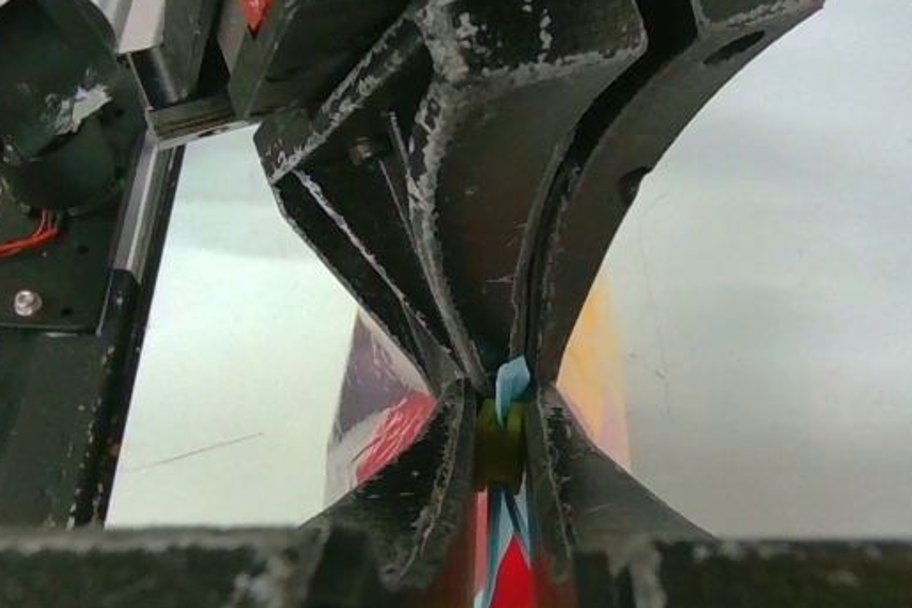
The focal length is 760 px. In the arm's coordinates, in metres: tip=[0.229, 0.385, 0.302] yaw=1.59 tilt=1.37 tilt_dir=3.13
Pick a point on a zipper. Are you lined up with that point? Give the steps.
Zipper: at (512, 385)
Spot straight below the gripper: (503, 395)
Gap right in the picture ≈ -0.001 m
Gap up in the picture ≈ -0.005 m
Picture right, in the arm's axes = (cos(yaw), sin(yaw)) = (cos(1.59), sin(1.59)) = (-0.019, 1.000)
Picture up, in the arm's axes = (-sin(yaw), cos(yaw)) = (-1.000, -0.019)
Move = gap right * picture right + gap up * picture up = -0.001 * (-0.019, 1.000) + (-0.005) * (-1.000, -0.019) = (0.005, -0.001) m
New position = tip + move = (0.229, 0.385) + (0.005, -0.001) = (0.234, 0.384) m
Length of the move = sqrt(0.005^2 + (-0.001)^2) = 0.005 m
Lined up (within 0.02 m)? 0.005 < 0.02, so yes
